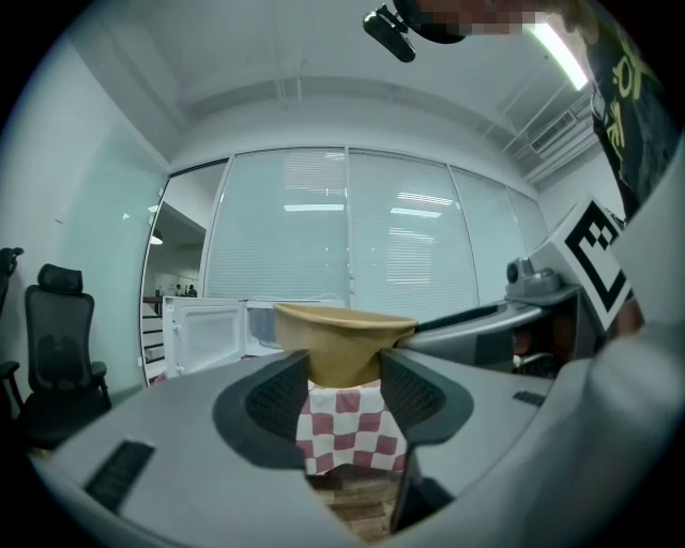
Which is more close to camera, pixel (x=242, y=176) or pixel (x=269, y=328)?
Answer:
pixel (x=269, y=328)
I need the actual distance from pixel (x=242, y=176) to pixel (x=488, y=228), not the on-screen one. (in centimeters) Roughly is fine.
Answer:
around 237 cm
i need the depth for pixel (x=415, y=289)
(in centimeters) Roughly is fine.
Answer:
around 109 cm
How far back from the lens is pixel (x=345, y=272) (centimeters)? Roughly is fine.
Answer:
around 106 cm
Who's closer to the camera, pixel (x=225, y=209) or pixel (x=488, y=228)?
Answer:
pixel (x=225, y=209)
